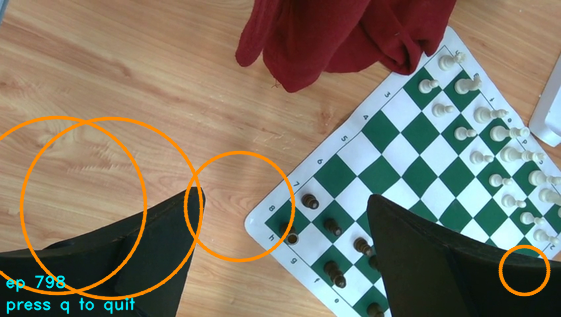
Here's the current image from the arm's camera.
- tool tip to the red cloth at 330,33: 8.6 centimetres
